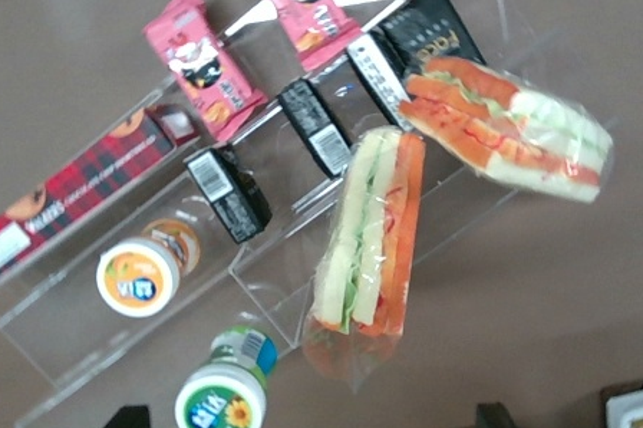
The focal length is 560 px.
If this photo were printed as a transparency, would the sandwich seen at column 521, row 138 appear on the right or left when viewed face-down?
left

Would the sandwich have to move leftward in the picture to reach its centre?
yes

